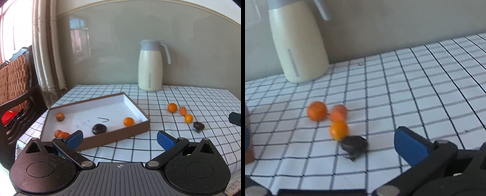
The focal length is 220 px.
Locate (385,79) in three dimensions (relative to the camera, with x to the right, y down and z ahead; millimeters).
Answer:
(45, -42, 518)

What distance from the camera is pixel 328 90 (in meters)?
0.524

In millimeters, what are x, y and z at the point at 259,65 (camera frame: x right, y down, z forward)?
(-352, -106, 685)

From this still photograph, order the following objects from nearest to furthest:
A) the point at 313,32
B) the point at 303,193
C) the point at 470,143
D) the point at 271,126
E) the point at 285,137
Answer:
the point at 303,193 → the point at 470,143 → the point at 285,137 → the point at 271,126 → the point at 313,32

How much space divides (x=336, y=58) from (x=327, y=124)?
319mm

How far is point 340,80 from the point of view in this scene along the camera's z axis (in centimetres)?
56.1

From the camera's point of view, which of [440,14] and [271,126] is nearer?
[271,126]

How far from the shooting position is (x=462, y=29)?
63.7 centimetres

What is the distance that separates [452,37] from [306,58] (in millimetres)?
445

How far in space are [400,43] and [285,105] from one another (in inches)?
14.81

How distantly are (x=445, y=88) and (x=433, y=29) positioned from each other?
11.06 inches

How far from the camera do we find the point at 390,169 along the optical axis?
292 millimetres

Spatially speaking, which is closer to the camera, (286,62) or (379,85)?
(379,85)

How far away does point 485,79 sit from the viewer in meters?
0.421

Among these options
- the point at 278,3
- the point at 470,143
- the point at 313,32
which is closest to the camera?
the point at 470,143

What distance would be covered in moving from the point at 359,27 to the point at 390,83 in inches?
9.19

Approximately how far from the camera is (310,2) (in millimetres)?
563

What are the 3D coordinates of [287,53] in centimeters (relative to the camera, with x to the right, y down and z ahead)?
(-19.8, -11.3, 54.2)

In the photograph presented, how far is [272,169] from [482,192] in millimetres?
329

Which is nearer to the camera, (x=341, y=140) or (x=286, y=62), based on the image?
(x=341, y=140)

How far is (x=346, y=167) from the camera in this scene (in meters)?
0.309

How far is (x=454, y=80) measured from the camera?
447mm

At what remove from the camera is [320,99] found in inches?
19.55
